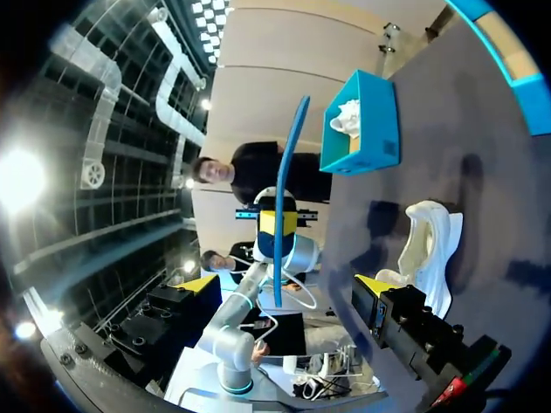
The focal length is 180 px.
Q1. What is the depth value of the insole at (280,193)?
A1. ~0.20 metres

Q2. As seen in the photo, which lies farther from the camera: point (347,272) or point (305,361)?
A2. Point (305,361)

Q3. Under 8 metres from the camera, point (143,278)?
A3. Yes

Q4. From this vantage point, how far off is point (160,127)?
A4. ~4.12 metres

